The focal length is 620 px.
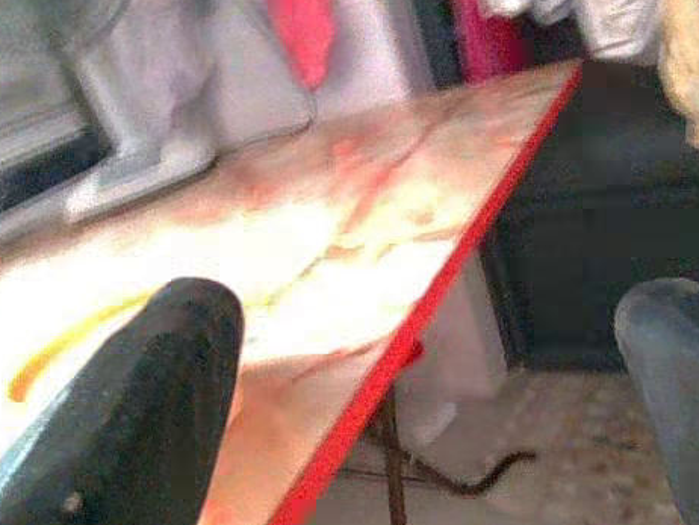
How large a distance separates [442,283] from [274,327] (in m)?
0.106

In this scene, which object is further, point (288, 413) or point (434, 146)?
point (434, 146)

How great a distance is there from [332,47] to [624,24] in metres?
0.471

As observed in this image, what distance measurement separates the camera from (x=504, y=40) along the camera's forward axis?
33.86 inches

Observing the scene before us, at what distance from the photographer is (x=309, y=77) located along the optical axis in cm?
102.6

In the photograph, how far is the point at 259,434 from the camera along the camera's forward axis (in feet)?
0.932

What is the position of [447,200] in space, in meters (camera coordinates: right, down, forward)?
(0.077, -0.048, 0.475)

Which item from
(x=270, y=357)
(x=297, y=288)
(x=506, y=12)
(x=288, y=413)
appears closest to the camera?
(x=288, y=413)

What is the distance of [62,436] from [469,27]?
90.0cm

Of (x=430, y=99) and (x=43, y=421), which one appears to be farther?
(x=430, y=99)

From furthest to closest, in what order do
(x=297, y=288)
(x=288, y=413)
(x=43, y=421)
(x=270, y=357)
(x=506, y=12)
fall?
1. (x=506, y=12)
2. (x=297, y=288)
3. (x=270, y=357)
4. (x=288, y=413)
5. (x=43, y=421)

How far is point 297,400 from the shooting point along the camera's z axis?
30.0 centimetres

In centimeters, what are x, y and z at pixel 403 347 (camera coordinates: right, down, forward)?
(2.9, 4.6, 32.6)

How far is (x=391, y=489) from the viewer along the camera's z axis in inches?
27.88

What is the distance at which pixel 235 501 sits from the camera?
0.817ft

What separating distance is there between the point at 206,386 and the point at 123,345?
12 mm

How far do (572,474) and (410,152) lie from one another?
67.8 centimetres

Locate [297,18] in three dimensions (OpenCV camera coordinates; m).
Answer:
(-0.081, -0.388, 0.991)

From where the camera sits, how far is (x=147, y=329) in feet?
0.261

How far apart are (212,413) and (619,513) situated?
3.303ft

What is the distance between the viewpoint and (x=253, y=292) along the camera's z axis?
1.433 feet

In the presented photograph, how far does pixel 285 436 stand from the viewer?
277mm

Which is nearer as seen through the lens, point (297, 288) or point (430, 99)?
point (297, 288)
